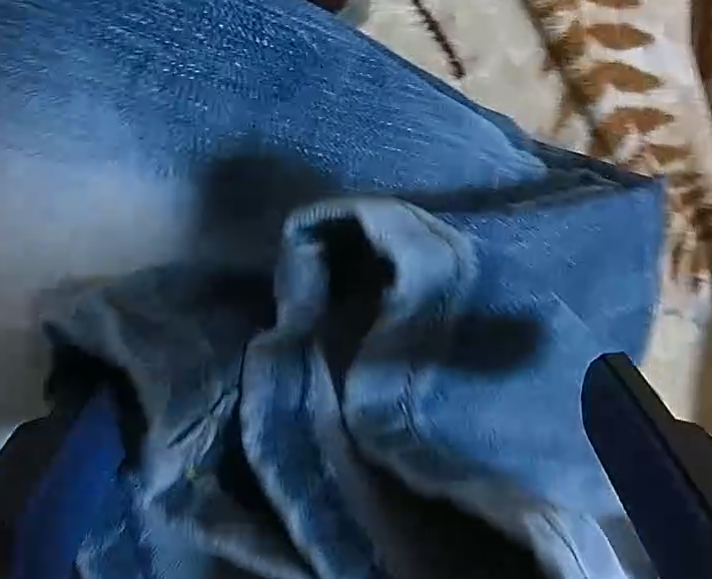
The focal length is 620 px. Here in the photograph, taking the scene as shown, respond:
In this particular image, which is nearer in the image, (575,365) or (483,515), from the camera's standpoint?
(483,515)

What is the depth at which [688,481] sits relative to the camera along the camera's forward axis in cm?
7.8

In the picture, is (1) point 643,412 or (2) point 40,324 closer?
(1) point 643,412

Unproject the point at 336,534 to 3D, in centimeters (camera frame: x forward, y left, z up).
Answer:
(11.7, 0.4, -5.0)

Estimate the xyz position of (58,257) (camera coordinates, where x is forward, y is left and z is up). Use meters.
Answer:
(0.115, 0.061, 0.005)

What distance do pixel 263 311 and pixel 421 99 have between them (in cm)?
6.1

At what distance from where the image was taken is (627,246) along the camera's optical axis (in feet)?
0.51

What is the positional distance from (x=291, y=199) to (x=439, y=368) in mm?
49

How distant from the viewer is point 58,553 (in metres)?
0.08

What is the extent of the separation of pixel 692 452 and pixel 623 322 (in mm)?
79

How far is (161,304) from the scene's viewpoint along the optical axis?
0.398ft

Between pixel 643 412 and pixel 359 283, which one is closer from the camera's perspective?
pixel 643 412

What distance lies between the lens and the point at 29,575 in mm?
68

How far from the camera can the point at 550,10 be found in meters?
0.19

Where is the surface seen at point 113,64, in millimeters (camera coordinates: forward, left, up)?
(111, 49, 44)

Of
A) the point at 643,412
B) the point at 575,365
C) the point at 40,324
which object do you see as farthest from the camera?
the point at 575,365

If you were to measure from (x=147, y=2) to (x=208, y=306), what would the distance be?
0.209 ft

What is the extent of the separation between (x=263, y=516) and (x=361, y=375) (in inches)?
1.46

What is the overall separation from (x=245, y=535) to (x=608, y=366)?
0.256ft

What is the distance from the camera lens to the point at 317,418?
117 mm

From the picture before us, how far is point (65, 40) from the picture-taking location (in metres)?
0.10

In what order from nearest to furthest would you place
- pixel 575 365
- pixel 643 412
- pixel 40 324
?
pixel 643 412 < pixel 40 324 < pixel 575 365

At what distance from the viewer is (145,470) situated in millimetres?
109
